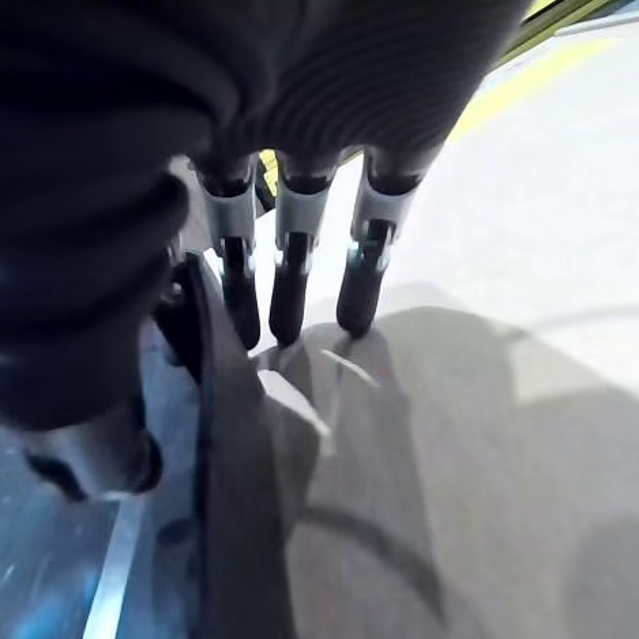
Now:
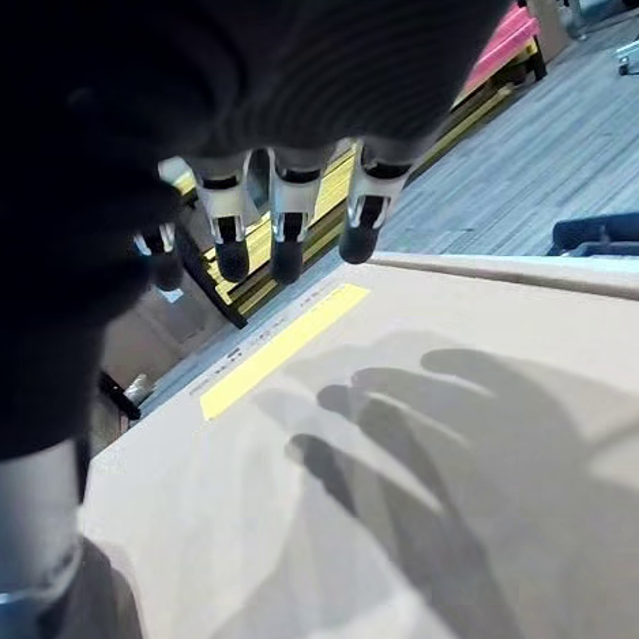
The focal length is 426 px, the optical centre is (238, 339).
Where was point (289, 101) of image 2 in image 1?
on the gripper
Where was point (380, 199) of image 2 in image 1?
on the gripper
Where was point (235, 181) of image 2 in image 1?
on the gripper
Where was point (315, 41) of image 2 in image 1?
on the gripper
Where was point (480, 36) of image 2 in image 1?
on the gripper
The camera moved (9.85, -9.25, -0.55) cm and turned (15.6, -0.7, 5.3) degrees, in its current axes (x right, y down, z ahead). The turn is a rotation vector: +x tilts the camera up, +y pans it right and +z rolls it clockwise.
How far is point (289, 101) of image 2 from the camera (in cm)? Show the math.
Match in image 1: it moves with the camera, so can't triangulate
Depth by eye ≈ 8.3 cm
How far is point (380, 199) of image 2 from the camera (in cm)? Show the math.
Match in image 1: it moves with the camera, so can't triangulate
Depth by eye ≈ 13.2 cm
